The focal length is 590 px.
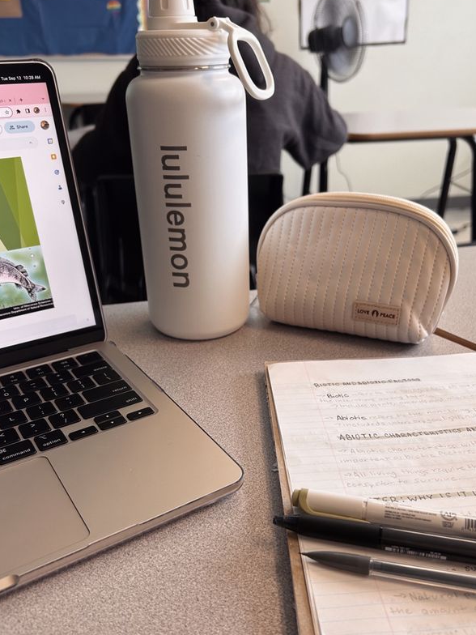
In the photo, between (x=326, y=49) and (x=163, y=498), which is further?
(x=326, y=49)

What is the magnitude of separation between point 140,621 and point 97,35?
9.33 ft

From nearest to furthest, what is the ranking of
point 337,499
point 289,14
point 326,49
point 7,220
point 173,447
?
point 337,499 < point 173,447 < point 7,220 < point 326,49 < point 289,14

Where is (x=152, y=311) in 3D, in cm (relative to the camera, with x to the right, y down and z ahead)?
(-8, -1, 59)

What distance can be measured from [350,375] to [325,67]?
2207 millimetres

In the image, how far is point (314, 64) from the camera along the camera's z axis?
297 cm

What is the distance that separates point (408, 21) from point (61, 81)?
65.6 inches

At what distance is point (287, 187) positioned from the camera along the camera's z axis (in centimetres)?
310

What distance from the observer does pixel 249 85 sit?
51 centimetres

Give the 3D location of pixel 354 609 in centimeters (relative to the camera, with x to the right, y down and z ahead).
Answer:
(6, 14, 28)

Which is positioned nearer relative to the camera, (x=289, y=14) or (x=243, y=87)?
(x=243, y=87)

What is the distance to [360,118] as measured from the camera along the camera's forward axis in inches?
88.0

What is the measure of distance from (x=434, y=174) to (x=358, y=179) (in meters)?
0.42

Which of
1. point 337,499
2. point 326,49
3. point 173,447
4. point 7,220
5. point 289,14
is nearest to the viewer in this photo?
point 337,499

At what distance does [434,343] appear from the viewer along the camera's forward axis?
559 mm

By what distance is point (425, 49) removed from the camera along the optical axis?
2981mm

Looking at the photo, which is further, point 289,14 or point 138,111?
point 289,14

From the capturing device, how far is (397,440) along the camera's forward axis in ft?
1.29

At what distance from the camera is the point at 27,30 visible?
8.58ft

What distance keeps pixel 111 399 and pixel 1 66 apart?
271mm

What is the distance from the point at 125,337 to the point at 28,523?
28 centimetres

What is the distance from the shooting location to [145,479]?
1.20 feet

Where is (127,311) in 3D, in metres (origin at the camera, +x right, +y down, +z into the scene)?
(-0.12, -0.01, 0.66)
